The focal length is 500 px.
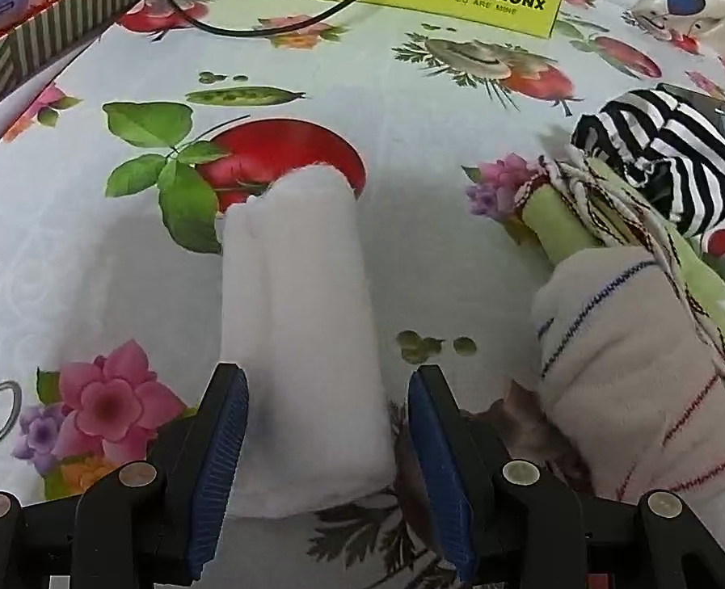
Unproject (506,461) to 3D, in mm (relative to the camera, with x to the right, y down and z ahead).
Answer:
(27, 32, 87)

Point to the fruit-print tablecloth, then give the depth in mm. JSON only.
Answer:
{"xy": [166, 292], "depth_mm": 152}

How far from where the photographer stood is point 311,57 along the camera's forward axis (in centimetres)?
25.3

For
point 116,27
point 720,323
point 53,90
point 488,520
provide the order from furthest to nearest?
1. point 116,27
2. point 53,90
3. point 720,323
4. point 488,520

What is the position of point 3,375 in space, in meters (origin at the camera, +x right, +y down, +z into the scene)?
(-0.110, 0.028, 0.124)

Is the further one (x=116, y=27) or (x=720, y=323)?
(x=116, y=27)

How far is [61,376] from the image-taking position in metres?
0.129

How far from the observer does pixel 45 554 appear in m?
0.063

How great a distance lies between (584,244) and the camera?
157 millimetres

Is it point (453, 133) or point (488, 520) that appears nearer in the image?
point (488, 520)

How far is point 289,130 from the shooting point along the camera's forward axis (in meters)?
0.210

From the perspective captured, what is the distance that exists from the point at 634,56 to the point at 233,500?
453 mm

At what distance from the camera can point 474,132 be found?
0.231m

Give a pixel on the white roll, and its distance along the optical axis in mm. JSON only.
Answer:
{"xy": [300, 342], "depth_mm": 127}

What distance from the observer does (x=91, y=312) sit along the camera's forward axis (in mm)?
143

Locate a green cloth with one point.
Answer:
(642,243)

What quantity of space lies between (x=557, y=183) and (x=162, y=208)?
14.5cm

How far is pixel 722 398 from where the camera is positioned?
104mm

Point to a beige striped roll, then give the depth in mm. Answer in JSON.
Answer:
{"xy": [628, 380], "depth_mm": 110}

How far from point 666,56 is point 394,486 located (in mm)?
493

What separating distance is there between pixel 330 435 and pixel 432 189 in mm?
116
